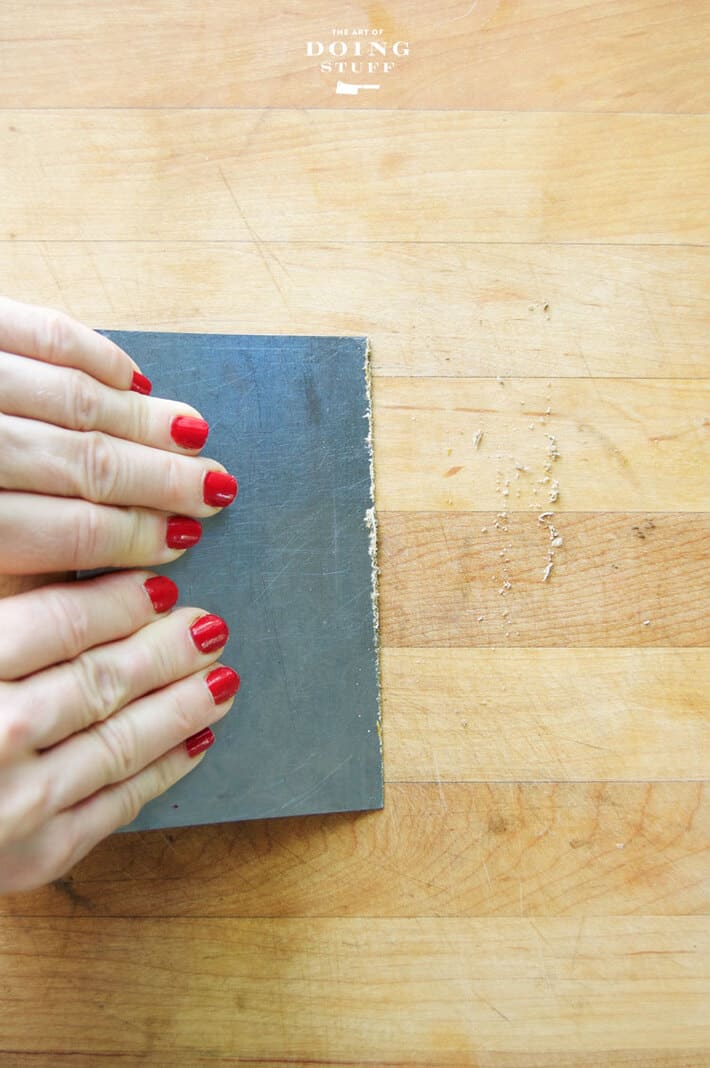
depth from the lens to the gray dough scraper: 11.2 inches
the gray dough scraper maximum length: 5.7 inches
